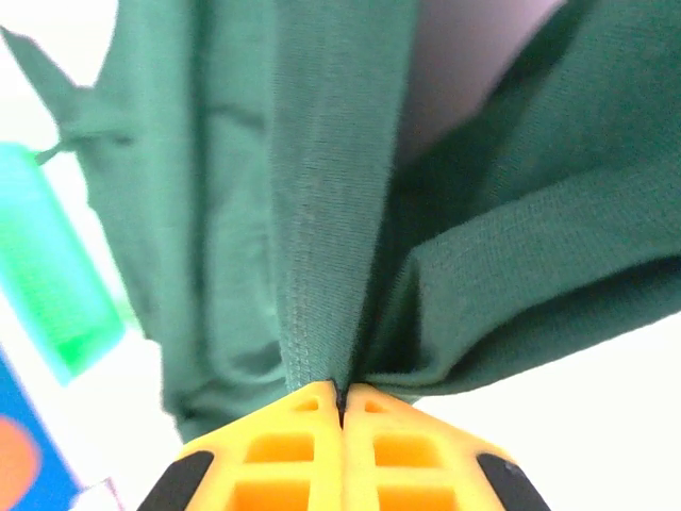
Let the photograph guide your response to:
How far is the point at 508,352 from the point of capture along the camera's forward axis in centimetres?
9.6

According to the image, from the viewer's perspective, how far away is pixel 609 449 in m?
0.156

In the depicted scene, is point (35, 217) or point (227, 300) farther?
point (35, 217)

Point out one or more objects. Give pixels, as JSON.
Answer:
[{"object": "green shirt", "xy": [330, 213]}]

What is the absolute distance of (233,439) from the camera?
0.219 feet

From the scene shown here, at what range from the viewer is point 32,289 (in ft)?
1.638

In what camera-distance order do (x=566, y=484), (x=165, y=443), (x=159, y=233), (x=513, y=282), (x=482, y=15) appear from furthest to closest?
(x=165, y=443)
(x=159, y=233)
(x=566, y=484)
(x=482, y=15)
(x=513, y=282)

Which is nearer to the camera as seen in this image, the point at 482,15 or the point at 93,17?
the point at 482,15

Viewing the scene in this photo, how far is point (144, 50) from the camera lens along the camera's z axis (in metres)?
0.229

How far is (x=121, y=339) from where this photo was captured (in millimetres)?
551

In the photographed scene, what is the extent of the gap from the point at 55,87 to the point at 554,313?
45.5 centimetres

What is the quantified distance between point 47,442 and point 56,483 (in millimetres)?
66

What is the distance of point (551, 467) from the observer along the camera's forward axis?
0.177m

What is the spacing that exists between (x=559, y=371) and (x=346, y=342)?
0.344ft

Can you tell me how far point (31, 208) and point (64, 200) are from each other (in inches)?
1.47

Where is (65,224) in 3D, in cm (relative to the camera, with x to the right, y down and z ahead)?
(-35.7, -4.1, 54.1)

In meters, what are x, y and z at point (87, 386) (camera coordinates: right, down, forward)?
(-0.434, 0.227, 0.717)

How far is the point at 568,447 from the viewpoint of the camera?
0.549 feet
